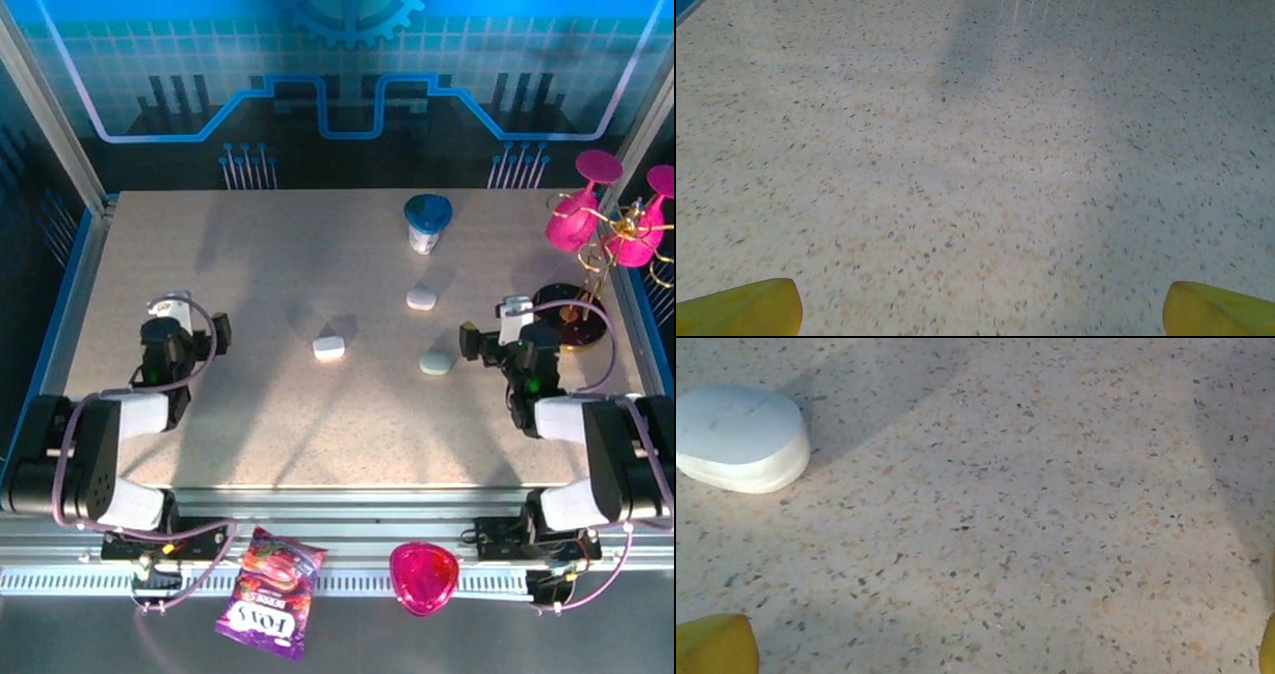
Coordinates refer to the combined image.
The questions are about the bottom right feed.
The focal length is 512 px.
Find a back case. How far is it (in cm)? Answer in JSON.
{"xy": [733, 437], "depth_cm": 19.6}
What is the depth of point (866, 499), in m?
0.209
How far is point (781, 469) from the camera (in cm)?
19.9
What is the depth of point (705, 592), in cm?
18.1
